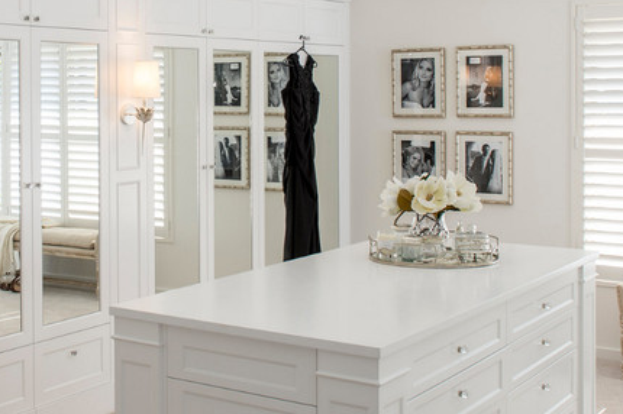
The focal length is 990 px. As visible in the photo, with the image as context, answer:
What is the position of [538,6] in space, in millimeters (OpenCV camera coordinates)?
(1505, -1354, 6840)

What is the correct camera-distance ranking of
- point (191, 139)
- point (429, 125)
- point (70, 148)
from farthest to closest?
point (429, 125), point (191, 139), point (70, 148)

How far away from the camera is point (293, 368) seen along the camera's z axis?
2.94 m

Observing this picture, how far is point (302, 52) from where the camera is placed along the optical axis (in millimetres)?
6803

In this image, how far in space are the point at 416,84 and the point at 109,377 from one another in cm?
319

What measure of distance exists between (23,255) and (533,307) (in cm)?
237

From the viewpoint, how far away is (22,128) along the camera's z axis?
184 inches

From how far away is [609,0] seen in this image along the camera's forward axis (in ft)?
21.8

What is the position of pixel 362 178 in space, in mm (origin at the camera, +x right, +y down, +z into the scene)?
(372, -216, 7533)

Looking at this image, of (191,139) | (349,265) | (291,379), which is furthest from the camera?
(191,139)

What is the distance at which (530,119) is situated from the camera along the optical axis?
22.8 feet

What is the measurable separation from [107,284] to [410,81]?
118 inches

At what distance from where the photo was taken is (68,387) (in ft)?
16.7

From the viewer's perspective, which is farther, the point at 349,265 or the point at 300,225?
the point at 300,225

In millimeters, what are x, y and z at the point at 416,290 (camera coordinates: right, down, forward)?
(362, 290, 3648)

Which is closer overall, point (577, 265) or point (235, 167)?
point (577, 265)

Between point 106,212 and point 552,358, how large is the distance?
2.33 meters

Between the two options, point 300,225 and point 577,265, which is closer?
point 577,265

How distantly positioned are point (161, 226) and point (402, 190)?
5.99 ft

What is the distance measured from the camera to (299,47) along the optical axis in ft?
22.2

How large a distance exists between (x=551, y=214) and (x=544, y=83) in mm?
883

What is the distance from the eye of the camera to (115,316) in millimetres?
3279

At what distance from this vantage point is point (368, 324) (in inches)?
120
